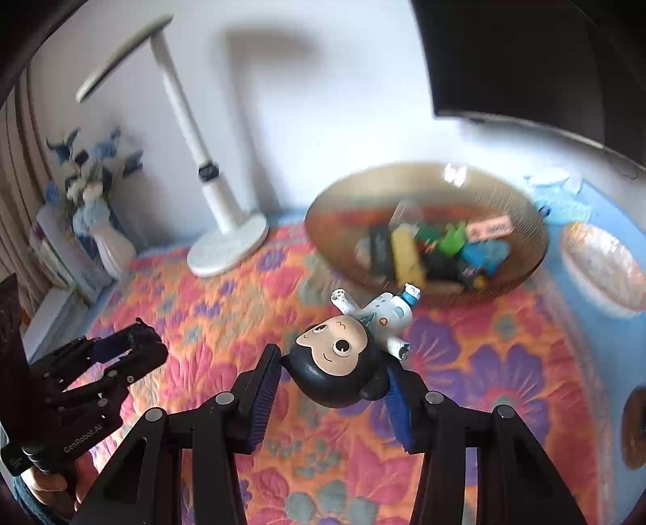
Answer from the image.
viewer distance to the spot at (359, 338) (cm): 10.0
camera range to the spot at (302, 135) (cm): 37.0
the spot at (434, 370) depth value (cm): 18.1
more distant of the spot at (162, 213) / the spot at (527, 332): spot at (162, 213)
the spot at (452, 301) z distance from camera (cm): 16.0
